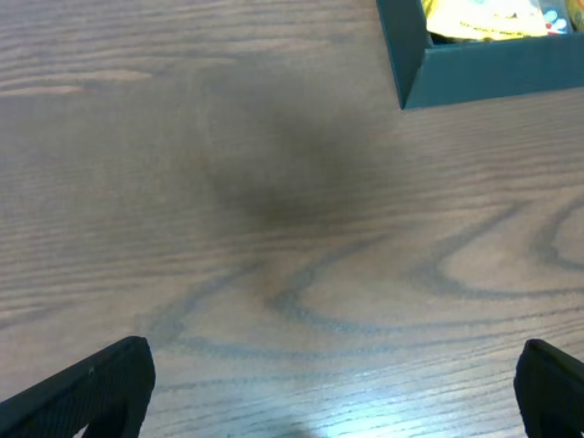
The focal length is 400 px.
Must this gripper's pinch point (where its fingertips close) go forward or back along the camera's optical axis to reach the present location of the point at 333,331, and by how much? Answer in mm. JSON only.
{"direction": "forward", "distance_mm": 194}

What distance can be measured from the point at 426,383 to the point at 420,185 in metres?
0.15

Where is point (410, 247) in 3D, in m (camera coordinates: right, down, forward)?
(0.093, 0.022, 0.300)

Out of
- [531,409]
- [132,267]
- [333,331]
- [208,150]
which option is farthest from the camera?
[208,150]

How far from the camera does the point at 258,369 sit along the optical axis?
28.6 centimetres

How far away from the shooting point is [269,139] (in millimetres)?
333

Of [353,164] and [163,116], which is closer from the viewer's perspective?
[353,164]

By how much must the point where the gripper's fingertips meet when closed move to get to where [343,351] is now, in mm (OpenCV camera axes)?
(29, 62, 190)

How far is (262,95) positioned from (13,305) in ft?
0.82

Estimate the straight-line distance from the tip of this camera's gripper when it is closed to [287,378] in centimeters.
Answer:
20.5

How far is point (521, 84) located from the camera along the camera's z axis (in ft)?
1.02

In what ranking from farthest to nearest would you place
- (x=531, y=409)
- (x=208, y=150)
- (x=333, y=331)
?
1. (x=208, y=150)
2. (x=333, y=331)
3. (x=531, y=409)

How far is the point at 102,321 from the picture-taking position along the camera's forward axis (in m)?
0.30

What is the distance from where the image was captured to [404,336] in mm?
284

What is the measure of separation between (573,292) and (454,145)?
5.83 inches

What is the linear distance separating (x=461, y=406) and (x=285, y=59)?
0.31 m

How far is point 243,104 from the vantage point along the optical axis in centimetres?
34.3

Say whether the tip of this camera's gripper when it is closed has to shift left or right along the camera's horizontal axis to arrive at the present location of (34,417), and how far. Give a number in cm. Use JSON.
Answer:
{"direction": "left", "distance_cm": 4.9}

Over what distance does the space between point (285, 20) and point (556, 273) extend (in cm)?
31.7

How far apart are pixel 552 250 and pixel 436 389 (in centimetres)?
14.3

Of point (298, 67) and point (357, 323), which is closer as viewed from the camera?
point (357, 323)

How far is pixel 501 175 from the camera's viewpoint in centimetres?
31.0

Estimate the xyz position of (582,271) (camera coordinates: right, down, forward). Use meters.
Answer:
(0.226, 0.041, 0.285)

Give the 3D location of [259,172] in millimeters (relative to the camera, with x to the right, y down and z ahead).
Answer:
(-25, -38, 325)

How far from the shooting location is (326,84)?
0.34m

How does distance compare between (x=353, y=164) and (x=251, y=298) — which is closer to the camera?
(x=251, y=298)

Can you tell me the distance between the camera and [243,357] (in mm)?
289
